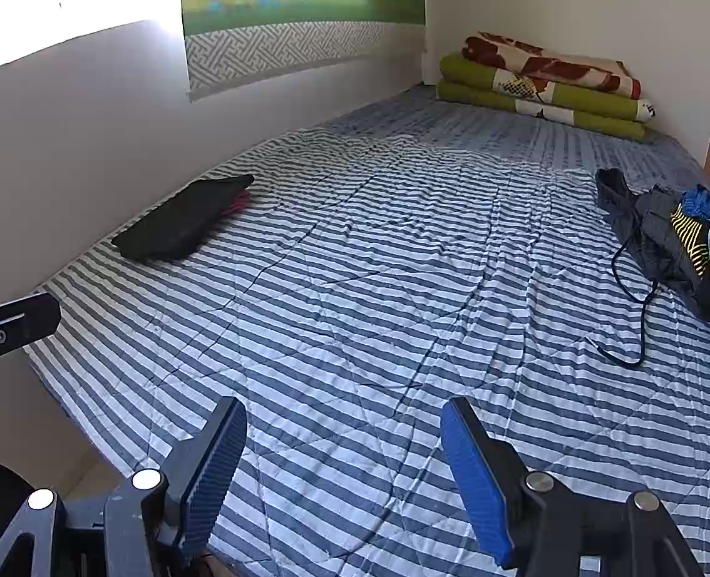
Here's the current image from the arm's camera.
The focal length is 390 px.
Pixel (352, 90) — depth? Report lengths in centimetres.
127.5 centimetres.

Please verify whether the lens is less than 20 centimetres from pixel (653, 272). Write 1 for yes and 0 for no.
0

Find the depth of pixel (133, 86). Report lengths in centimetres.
59.5 centimetres.

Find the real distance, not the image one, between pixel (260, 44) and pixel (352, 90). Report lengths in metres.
0.525 metres.

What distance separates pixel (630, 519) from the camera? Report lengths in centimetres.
5.8 centimetres.

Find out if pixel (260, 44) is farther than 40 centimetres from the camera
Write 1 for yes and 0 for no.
1

